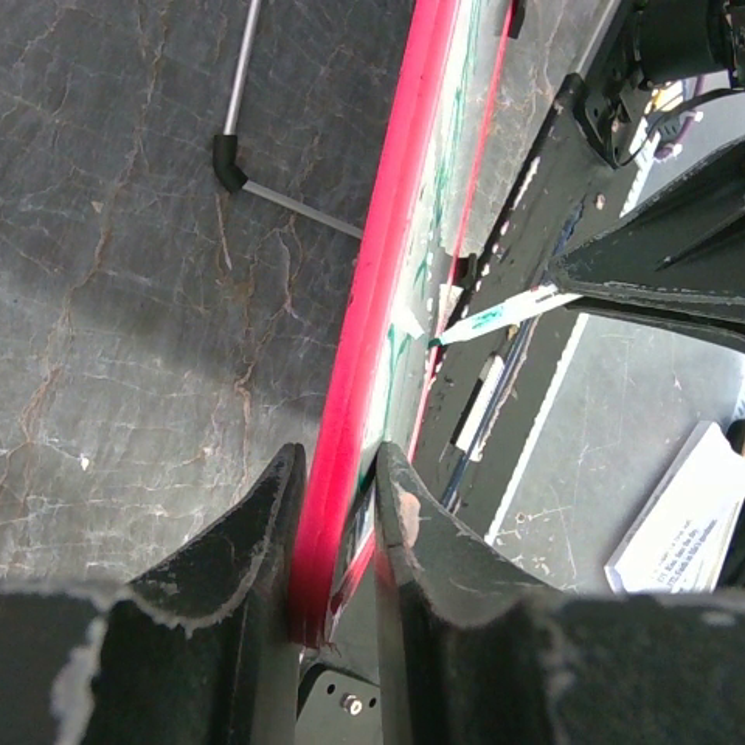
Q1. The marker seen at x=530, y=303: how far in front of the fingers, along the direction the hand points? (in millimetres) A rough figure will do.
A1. 104 millimeters ahead.

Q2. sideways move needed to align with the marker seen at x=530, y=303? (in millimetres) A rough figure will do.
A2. It comes to 73 millimeters right.

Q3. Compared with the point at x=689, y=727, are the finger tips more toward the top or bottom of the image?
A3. The finger tips are nearer the top of the image than the point at x=689, y=727.

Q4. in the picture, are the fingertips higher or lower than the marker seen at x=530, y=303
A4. The fingertips are lower in the picture.

